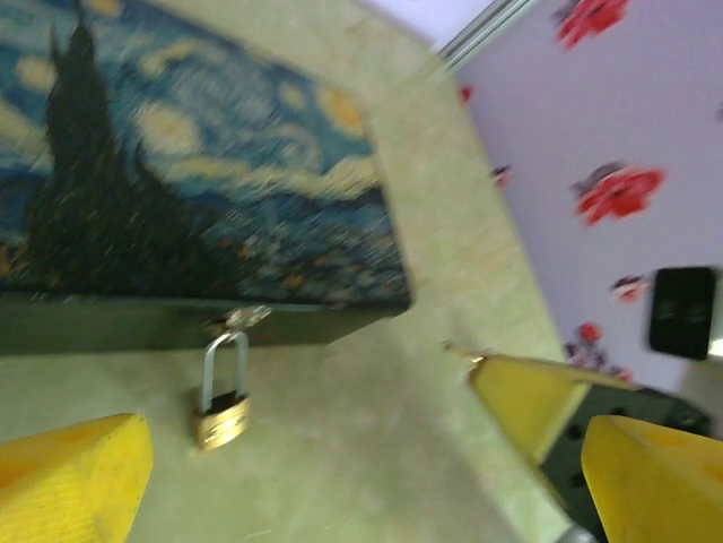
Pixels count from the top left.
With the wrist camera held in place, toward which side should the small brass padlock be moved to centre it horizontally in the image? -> Right
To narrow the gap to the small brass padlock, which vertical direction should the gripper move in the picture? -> Down
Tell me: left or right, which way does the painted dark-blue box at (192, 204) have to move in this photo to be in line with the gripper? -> Right
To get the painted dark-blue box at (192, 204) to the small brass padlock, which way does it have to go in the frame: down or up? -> Down
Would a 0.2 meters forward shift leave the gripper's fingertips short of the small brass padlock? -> No
